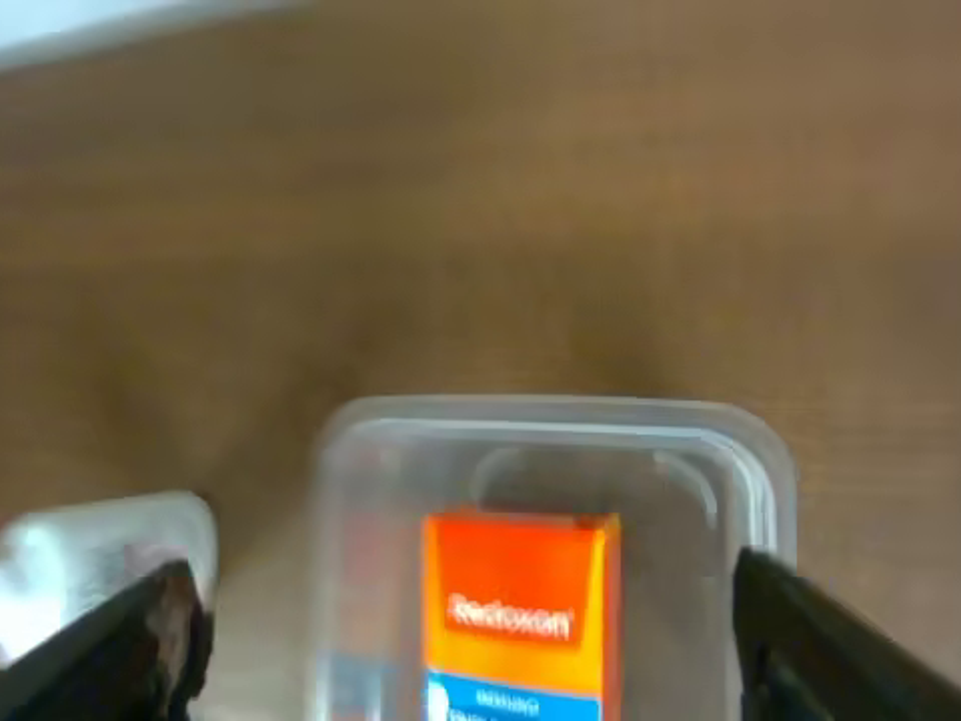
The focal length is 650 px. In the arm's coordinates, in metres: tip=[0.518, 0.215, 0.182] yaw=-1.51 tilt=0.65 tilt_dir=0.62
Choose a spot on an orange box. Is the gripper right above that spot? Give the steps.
Orange box: pixel (517, 569)
Going straight down, the gripper lands at: (610, 490)
Error right in the picture ≈ -0.016 m
Error up in the picture ≈ -0.017 m
Picture right, in the arm's axes = (cos(yaw), sin(yaw)) = (cos(-1.51), sin(-1.51)) = (0.061, -0.998)
Picture up, in the arm's axes = (-sin(yaw), cos(yaw)) = (0.998, 0.061)
Move = error right * picture right + error up * picture up = -0.016 * (0.061, -0.998) + (-0.017) * (0.998, 0.061) = (-0.018, 0.015) m
Goal = tip + move = (0.518, 0.215) + (-0.018, 0.015) = (0.500, 0.230) m
Length of the move = sqrt((-0.018)^2 + 0.015^2) = 0.023 m
Lined up (within 0.02 m)? 0.023 >= 0.02, so no
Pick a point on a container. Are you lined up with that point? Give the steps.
Container: pixel (677, 463)
Going straight down, the gripper lands at: (610, 490)
Error right in the picture ≈ 0.027 m
Error up in the picture ≈ 0.011 m
Picture right, in the arm's axes = (cos(yaw), sin(yaw)) = (cos(-1.51), sin(-1.51)) = (0.061, -0.998)
Picture up, in the arm's axes = (-sin(yaw), cos(yaw)) = (0.998, 0.061)
Move = error right * picture right + error up * picture up = 0.027 * (0.061, -0.998) + 0.011 * (0.998, 0.061) = (0.013, -0.026) m
Goal = tip + move = (0.518, 0.215) + (0.013, -0.026) = (0.531, 0.189) m
Length of the move = sqrt(0.013^2 + (-0.026)^2) = 0.029 m
Lined up (within 0.02 m)? 0.029 >= 0.02, so no
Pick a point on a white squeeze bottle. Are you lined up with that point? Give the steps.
White squeeze bottle: pixel (73, 551)
Going straight down, the gripper lands at: (610, 490)
Error right in the picture ≈ -0.213 m
Error up in the picture ≈ -0.028 m
Picture right, in the arm's axes = (cos(yaw), sin(yaw)) = (cos(-1.51), sin(-1.51)) = (0.061, -0.998)
Picture up, in the arm's axes = (-sin(yaw), cos(yaw)) = (0.998, 0.061)
Move = error right * picture right + error up * picture up = -0.213 * (0.061, -0.998) + (-0.028) * (0.998, 0.061) = (-0.041, 0.211) m
Goal = tip + move = (0.518, 0.215) + (-0.041, 0.211) = (0.477, 0.426) m
Length of the move = sqrt((-0.041)^2 + 0.211^2) = 0.215 m
Lined up (within 0.02 m)? 0.215 >= 0.02, so no
